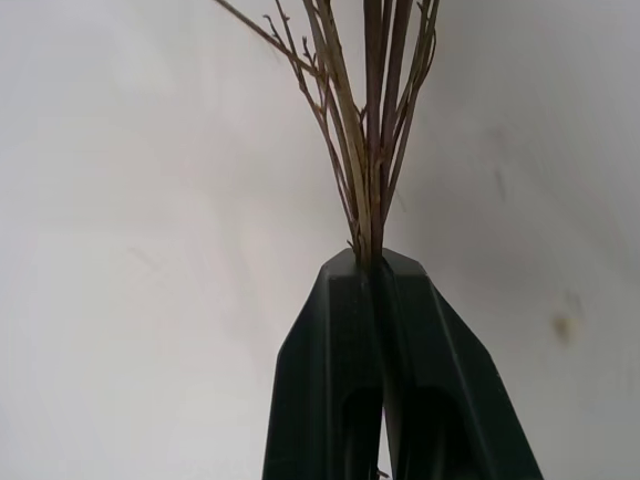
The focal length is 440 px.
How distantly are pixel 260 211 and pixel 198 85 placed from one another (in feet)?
0.182

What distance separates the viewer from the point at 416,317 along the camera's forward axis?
0.072m

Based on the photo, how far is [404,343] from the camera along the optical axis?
6.8 centimetres

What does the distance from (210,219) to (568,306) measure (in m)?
0.136

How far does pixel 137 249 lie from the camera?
17.2cm

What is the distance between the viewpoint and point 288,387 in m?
0.065

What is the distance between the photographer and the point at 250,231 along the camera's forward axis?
0.167 m

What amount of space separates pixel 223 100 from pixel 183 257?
6.3 centimetres

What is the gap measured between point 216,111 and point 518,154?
0.115m

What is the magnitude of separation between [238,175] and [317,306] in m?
0.102

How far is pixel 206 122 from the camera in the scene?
0.169 m

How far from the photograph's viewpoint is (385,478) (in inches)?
3.24

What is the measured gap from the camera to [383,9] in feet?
0.268

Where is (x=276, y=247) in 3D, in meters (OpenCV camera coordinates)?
(-0.017, 0.003, 0.166)

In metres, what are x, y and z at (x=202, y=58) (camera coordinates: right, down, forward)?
(-0.046, -0.071, 0.167)

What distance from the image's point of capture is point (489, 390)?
0.065 metres

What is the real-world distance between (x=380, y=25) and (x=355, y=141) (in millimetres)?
22

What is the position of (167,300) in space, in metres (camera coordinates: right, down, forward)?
(-0.059, 0.024, 0.169)
